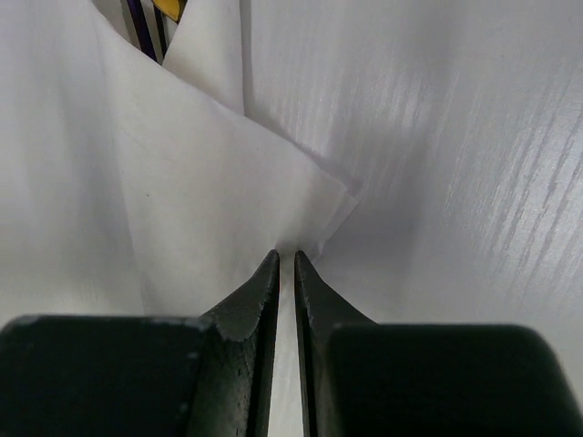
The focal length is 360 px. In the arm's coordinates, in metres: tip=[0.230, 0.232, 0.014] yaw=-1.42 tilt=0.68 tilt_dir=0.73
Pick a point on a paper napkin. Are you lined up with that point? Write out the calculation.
Paper napkin: at (200, 182)
Where the gripper would land if it went straight down: (287, 259)
Offset right in the picture ≈ -0.040 m
Offset up in the picture ≈ 0.029 m
Picture right, in the arm's axes = (cos(yaw), sin(yaw)) = (cos(-1.42), sin(-1.42)) = (0.150, -0.989)
Picture up, in the arm's axes = (-sin(yaw), cos(yaw)) = (0.989, 0.150)
Move = offset right × picture right + offset up × picture up = -0.040 × (0.150, -0.989) + 0.029 × (0.989, 0.150) = (0.023, 0.044) m
New position = tip + move = (0.230, 0.232) + (0.023, 0.044) = (0.253, 0.276) m
Distance to move = √(0.023² + 0.044²) = 0.050 m
Lined up (within 0.02 m)? 0.050 ≥ 0.02, so no
